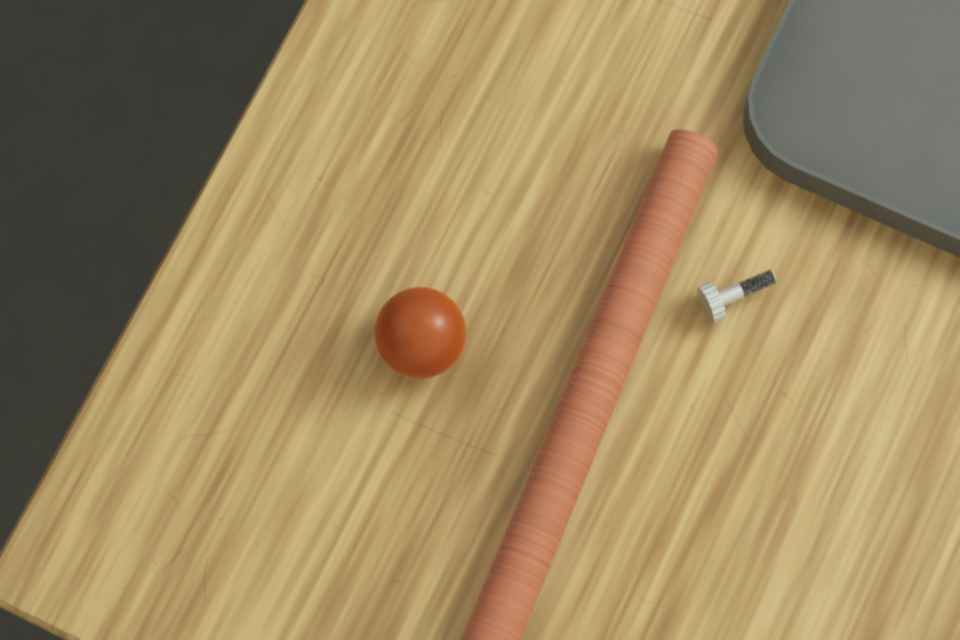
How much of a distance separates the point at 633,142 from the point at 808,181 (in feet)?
0.285

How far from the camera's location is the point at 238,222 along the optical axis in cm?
104.5

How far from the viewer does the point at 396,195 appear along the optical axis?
1.049 m

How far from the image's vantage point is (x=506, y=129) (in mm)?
1059

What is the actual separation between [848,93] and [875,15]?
0.044 metres

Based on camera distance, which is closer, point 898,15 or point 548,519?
point 548,519

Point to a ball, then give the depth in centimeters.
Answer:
(420, 332), 98.6 centimeters

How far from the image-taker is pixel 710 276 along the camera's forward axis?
1.039 metres

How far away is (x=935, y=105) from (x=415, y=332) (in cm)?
28.5

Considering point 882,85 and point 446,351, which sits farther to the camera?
point 882,85

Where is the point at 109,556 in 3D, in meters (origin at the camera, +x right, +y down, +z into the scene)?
(-0.170, 0.109, 0.999)

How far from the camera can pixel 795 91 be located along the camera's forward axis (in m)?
1.062

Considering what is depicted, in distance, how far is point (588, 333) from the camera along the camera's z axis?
1.013 metres

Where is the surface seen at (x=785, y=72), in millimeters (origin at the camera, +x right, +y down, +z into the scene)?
(150, -121, 1065)

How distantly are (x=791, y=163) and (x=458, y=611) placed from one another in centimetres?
26.4

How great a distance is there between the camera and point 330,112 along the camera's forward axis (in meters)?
1.061

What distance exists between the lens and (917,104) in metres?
1.061
